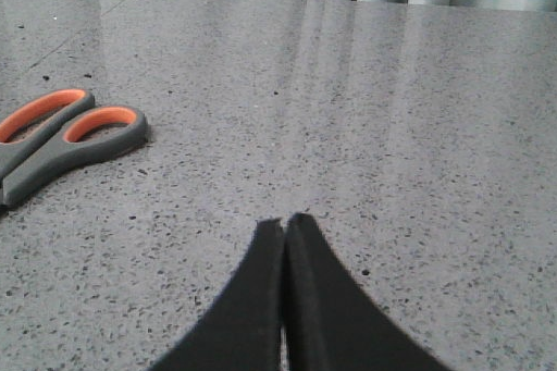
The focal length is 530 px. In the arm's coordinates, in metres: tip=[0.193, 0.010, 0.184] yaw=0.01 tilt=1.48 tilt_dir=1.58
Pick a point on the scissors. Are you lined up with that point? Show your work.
Scissors: pixel (52, 135)
Spot straight below the gripper: below the picture
Offset right in the picture ≈ -0.127 m
Offset up in the picture ≈ 0.169 m
Picture right, in the arm's axes = (cos(yaw), sin(yaw)) = (cos(0.01), sin(0.01)) = (1.000, 0.010)
Picture up, in the arm's axes = (-sin(yaw), cos(yaw)) = (-0.010, 1.000)
Move = offset right × picture right + offset up × picture up = -0.127 × (1.000, 0.010) + 0.169 × (-0.010, 1.000) = (-0.129, 0.168) m
New position = tip + move = (0.193, 0.010) + (-0.129, 0.168) = (0.064, 0.178) m
Distance to move = √((-0.129)² + 0.168²) = 0.212 m
Lined up (within 0.02 m)? 0.212 ≥ 0.02, so no
